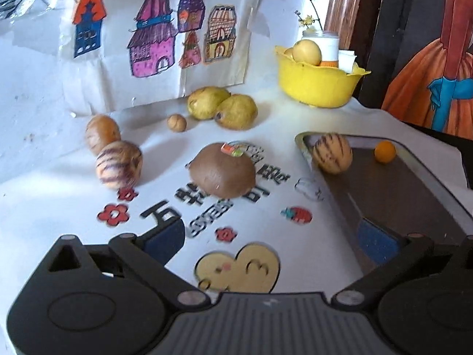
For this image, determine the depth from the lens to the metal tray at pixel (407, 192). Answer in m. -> about 0.332 metres
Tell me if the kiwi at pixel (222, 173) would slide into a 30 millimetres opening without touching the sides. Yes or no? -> no
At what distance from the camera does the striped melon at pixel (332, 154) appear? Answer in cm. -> about 32.2 centimetres
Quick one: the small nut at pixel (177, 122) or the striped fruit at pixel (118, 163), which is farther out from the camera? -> the small nut
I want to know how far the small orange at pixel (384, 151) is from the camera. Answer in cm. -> about 38.5 centimetres
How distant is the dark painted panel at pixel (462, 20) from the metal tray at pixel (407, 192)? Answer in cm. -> about 83.0 centimetres
